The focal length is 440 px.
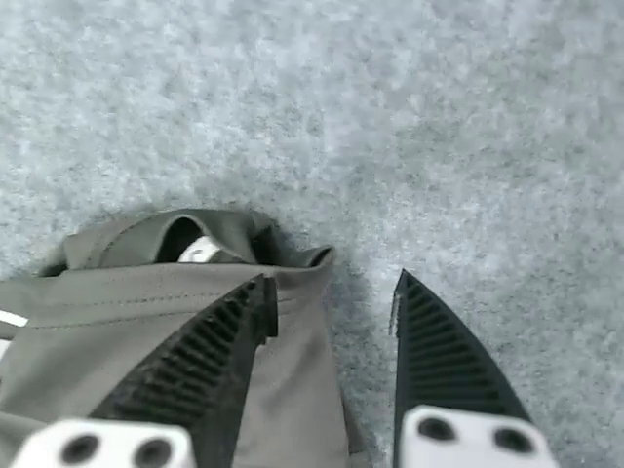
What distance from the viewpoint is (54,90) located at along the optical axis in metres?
0.15

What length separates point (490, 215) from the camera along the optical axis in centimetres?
15.6

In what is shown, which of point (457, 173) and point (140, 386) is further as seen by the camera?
point (457, 173)

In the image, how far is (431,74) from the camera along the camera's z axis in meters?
0.14

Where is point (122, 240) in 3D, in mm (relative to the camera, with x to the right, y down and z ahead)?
(-65, 4, 157)

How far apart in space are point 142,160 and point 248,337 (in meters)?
0.08

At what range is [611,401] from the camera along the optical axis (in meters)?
0.18

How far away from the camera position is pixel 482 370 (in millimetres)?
92

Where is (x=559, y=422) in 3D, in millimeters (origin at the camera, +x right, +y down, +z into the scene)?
(109, 83, 190)

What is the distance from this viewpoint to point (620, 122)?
0.465 ft

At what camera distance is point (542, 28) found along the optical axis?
0.13 meters

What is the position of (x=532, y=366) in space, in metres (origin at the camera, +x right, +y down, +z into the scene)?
(0.092, 0.055, 0.179)

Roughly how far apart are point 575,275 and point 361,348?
3.34 inches

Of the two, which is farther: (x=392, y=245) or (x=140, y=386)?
(x=392, y=245)

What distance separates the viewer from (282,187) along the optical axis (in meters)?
0.16

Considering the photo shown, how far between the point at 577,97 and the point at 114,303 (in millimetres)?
165

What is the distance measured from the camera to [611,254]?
0.524ft

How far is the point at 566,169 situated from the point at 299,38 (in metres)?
0.10

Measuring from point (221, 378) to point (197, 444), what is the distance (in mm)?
19

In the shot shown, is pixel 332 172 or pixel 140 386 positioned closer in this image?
pixel 140 386
